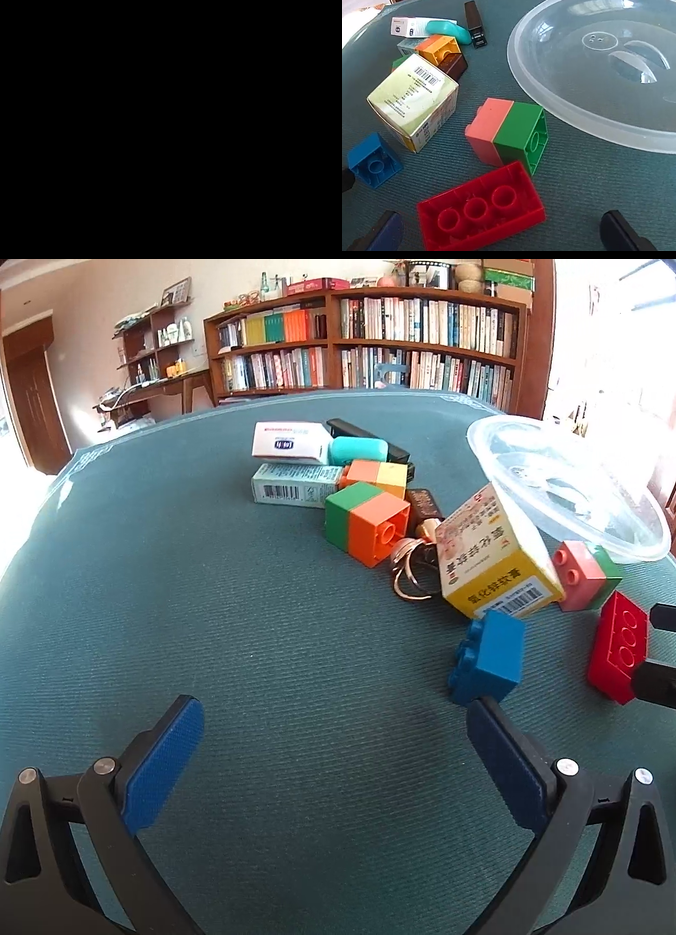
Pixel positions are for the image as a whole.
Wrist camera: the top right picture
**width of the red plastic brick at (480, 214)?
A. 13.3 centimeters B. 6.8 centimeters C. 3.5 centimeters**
C.

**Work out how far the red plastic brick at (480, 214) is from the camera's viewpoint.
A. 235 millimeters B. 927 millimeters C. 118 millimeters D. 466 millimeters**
C.

